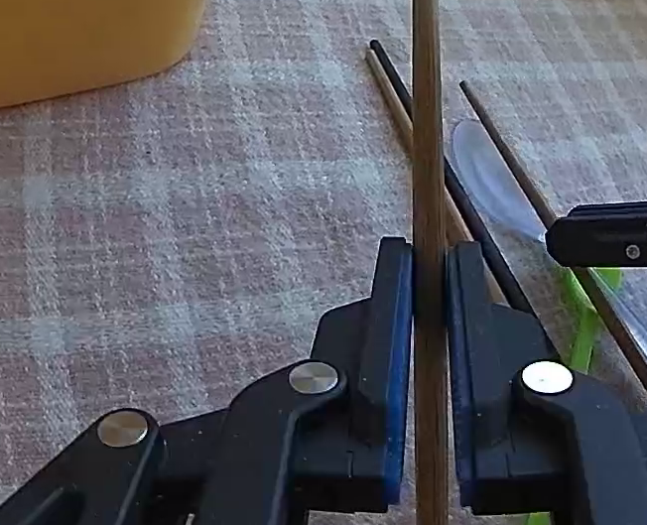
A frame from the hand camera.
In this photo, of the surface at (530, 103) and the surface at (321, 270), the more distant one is the surface at (530, 103).
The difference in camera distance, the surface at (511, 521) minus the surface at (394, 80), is -6.5 centimeters.
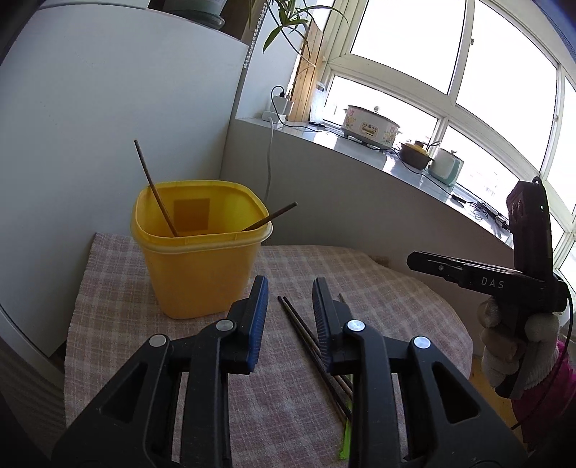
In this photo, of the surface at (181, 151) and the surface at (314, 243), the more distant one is the surface at (314, 243).
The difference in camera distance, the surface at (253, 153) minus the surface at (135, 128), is 26.2 centimeters.
